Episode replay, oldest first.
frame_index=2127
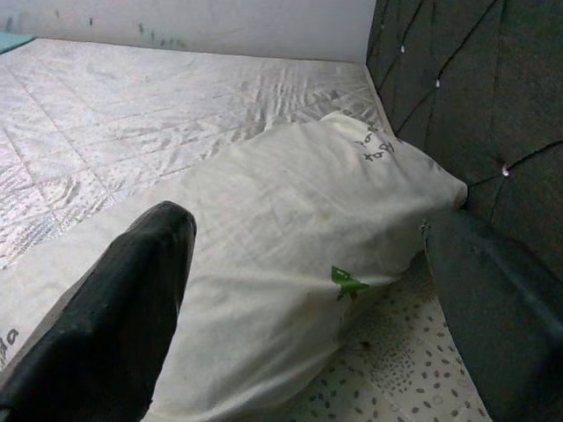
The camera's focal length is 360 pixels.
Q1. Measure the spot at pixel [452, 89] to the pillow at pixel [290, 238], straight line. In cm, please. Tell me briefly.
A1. About 43.4 cm, straight-line.

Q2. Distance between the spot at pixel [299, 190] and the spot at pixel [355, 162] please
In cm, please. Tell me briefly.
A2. I'd say 11.3 cm.

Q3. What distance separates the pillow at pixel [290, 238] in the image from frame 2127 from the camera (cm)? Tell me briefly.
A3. Around 38.1 cm.

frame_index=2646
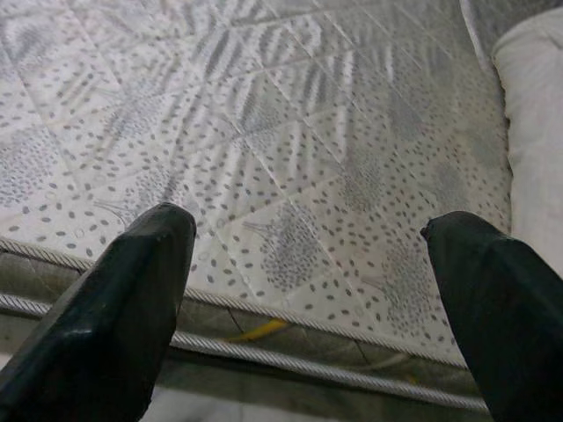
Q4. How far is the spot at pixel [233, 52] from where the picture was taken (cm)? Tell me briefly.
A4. About 54.0 cm from the camera.

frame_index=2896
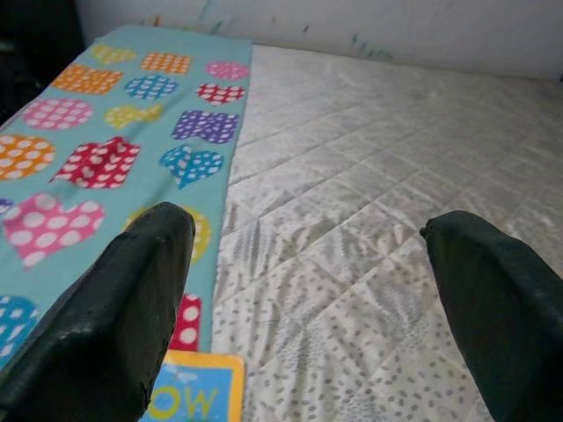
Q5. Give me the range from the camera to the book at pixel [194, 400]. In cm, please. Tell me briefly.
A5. 36.5 cm from the camera.

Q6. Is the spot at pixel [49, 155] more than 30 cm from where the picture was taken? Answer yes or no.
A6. Yes

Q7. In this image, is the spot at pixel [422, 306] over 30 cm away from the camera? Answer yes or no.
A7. Yes

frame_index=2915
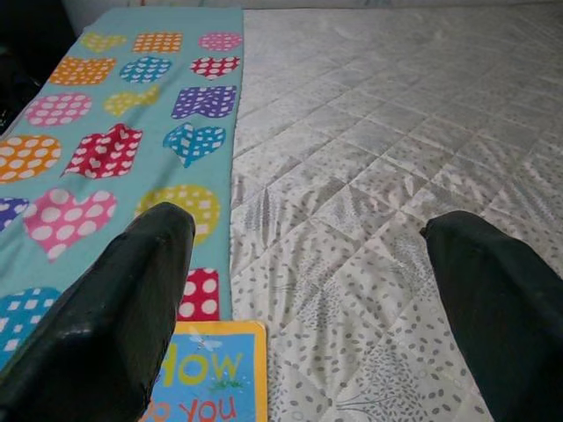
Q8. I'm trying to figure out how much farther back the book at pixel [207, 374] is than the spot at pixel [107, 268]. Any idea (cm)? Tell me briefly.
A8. Roughly 31.2 cm farther from the camera.

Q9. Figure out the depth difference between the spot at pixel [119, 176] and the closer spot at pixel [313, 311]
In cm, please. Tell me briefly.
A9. That's about 16.5 cm.

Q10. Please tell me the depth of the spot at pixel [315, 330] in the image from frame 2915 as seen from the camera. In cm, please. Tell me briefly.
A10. 42.5 cm from the camera.

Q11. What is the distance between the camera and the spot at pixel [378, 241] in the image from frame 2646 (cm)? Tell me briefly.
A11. I'd estimate 44.9 cm.

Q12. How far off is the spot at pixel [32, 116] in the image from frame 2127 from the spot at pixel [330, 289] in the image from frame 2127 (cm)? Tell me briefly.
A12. Roughly 90.2 cm in a straight line.

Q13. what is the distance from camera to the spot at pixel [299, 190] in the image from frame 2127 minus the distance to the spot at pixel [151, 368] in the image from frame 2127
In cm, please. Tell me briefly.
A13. 36.0 cm.

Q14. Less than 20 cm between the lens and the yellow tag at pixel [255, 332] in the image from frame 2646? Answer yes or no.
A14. No

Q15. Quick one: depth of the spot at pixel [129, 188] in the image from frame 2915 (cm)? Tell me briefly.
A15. Somewhere near 58.5 cm.

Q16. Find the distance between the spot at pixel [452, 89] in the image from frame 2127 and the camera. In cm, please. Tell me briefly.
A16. Close to 61.4 cm.

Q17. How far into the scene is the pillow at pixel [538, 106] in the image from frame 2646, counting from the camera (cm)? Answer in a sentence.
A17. The pillow at pixel [538, 106] in the image from frame 2646 sits about 54.6 cm away.

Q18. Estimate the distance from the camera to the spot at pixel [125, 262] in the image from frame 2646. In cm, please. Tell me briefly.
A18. About 6.6 cm from the camera.

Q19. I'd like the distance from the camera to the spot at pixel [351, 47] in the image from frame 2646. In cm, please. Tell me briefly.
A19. Close to 62.2 cm.

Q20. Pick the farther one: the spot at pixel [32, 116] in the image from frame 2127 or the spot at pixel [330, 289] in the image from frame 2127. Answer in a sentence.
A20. It's the spot at pixel [32, 116] in the image from frame 2127.

